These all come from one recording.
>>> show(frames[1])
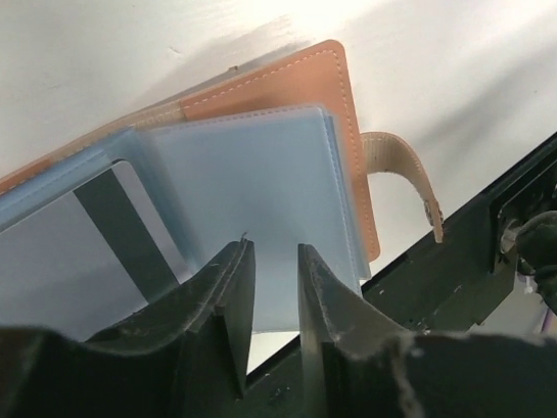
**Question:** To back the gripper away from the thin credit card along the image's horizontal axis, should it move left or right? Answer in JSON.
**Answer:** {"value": "right"}

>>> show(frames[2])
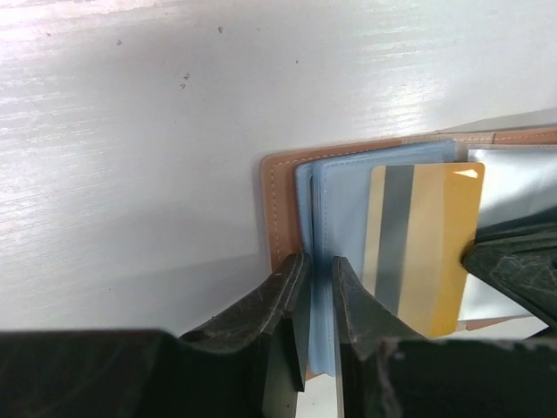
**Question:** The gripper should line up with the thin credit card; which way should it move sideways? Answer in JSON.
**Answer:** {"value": "right"}

